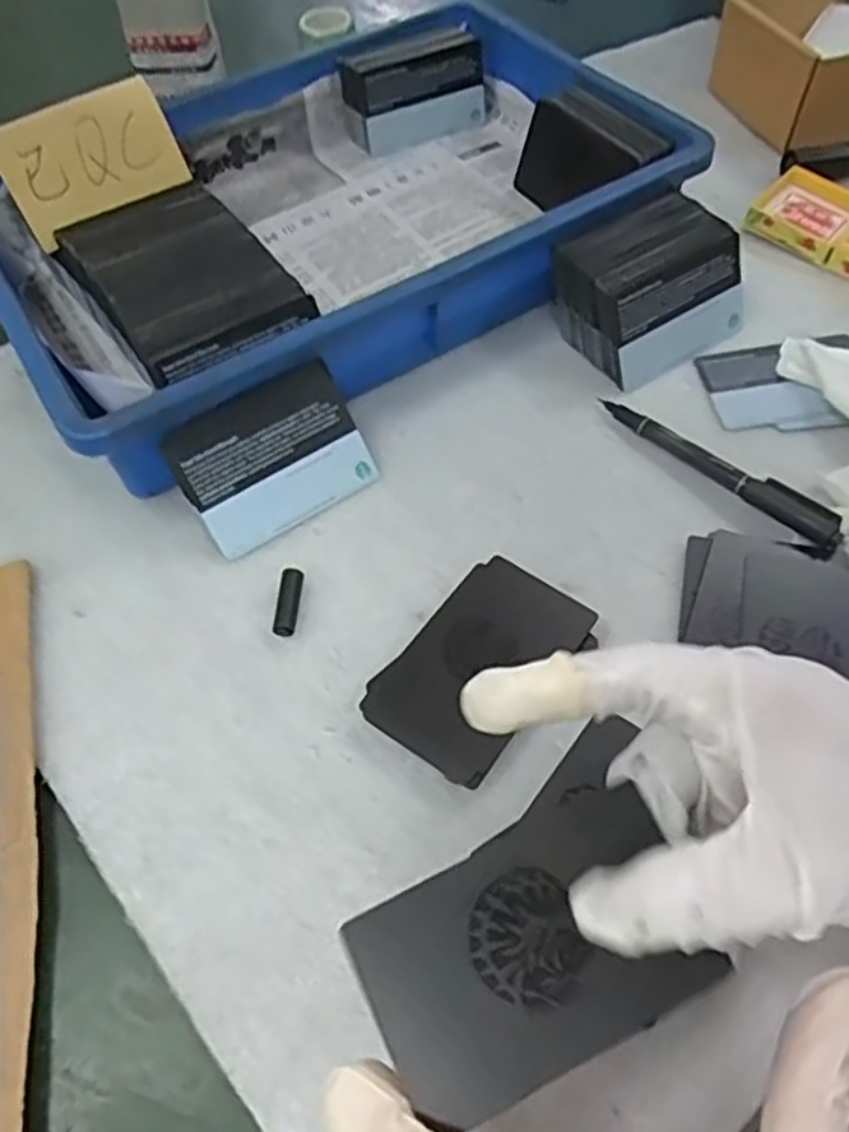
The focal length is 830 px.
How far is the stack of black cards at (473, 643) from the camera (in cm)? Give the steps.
Edges: (541, 579), (410, 751)
Physical size parallel to the image plane ≈ 8.9 cm
Size in the image = √((541 - 410)² + (751 - 579)²) = 216 px
Depth = focal length × physical size / size in the image = 830 × 8.9 / 216 = 34.2 cm
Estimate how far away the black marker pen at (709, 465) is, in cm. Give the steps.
Edges: (604, 400), (834, 552)
Physical size parallel to the image plane ≈ 13.2 cm
Size in the image = √((834 - 604)² + (552 - 400)²) = 276 px
Depth = focal length × physical size / size in the image = 830 × 13.2 / 276 = 39.7 cm
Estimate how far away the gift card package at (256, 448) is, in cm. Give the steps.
Edges: (188, 500), (351, 417)
Physical size parallel to the image plane ≈ 8.6 cm
Size in the image = √((351 - 188)² + (500 - 417)²) = 183 px
Depth = focal length × physical size / size in the image = 830 × 8.6 / 183 = 39.0 cm
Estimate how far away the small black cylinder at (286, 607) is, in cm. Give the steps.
Edges: (294, 568), (282, 637)
Physical size parallel to the image plane ≈ 3.1 cm
Size in the image = √((294 - 282)² + (637 - 568)²) = 70 px
Depth = focal length × physical size / size in the image = 830 × 3.1 / 70 = 36.8 cm
